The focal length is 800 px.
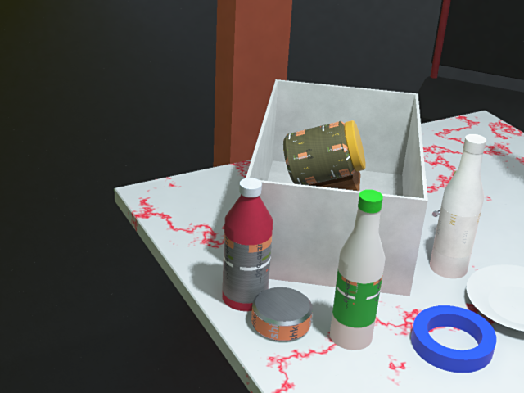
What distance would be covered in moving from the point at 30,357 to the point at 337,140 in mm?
1566

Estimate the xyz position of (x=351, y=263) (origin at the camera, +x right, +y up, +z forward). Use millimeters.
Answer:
(116, -86, 1032)

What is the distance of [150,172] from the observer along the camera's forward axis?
3402 mm

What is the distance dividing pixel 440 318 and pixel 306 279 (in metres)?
0.208

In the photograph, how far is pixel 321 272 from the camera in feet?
3.966

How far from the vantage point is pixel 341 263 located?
1049 millimetres

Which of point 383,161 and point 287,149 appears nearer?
point 287,149

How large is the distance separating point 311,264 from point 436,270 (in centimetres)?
21.0

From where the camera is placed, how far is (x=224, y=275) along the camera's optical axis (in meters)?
1.149

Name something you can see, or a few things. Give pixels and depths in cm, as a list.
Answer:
- can (282,313): 110.3 cm

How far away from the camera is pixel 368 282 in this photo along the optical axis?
1.041 metres

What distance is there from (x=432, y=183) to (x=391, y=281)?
369mm

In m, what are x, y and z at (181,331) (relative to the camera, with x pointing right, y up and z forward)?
(-0.257, -0.429, 2.540)

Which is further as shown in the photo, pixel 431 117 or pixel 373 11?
pixel 373 11

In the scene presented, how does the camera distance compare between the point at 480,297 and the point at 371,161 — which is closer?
the point at 480,297

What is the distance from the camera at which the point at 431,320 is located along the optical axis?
1.131 meters

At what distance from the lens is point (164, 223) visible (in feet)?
4.420

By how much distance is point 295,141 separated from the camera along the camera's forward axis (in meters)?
1.211
